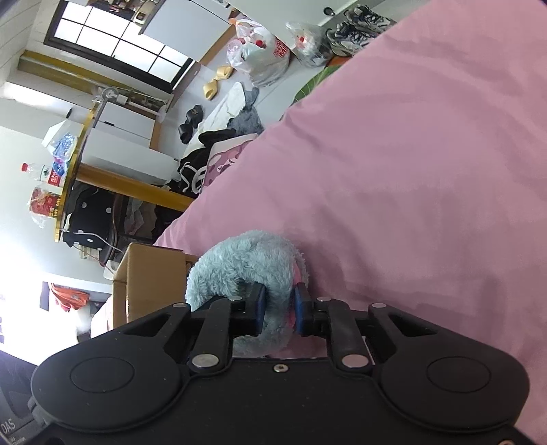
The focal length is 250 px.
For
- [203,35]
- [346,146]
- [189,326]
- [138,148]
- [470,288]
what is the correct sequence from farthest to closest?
[203,35], [138,148], [346,146], [470,288], [189,326]

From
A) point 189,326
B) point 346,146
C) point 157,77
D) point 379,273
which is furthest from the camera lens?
point 157,77

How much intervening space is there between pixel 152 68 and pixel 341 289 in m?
3.03

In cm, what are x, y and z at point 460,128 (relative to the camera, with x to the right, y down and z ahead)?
(11.2, -6.1, 12.2)

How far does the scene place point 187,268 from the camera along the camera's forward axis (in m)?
0.29

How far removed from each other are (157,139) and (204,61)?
0.91 metres

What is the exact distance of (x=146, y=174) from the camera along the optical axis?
140.4 cm

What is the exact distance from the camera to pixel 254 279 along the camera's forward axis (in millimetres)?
131

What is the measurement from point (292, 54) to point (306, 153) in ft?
3.62

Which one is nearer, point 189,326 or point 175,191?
point 189,326

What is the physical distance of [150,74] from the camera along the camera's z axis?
2.21 m

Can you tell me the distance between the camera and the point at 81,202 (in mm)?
1024

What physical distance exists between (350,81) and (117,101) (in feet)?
9.20

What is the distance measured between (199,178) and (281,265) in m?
1.11

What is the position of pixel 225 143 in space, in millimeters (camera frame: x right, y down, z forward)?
(-246, -358, 1055)

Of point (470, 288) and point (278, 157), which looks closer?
point (470, 288)

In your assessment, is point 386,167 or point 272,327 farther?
point 386,167

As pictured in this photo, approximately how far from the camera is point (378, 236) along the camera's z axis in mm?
157

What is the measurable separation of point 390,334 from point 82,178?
1026 millimetres

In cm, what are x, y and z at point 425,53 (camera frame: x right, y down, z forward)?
(11.4, -13.6, 14.2)

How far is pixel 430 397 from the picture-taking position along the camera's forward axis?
3.8cm

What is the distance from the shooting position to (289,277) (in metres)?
0.13

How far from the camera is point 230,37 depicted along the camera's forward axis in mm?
1699
